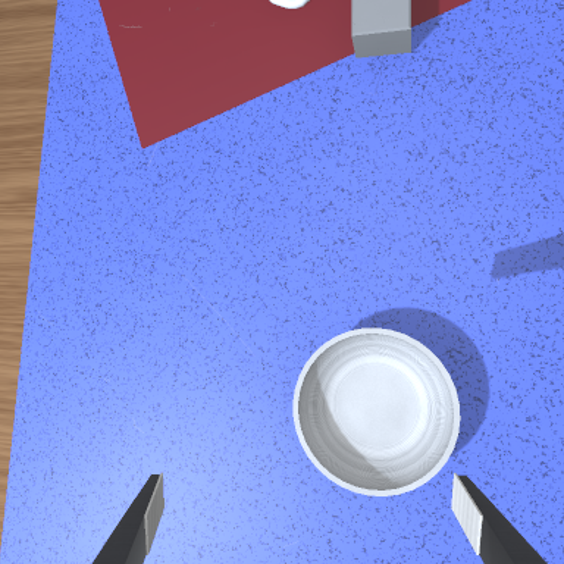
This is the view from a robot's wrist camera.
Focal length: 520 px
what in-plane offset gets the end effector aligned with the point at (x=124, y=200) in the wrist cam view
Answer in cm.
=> Left: 11.3 centimetres and up: 7.3 centimetres.
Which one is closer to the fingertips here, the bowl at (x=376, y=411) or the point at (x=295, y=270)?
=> The bowl at (x=376, y=411).
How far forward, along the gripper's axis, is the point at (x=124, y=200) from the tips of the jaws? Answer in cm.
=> ~23.1 centimetres.
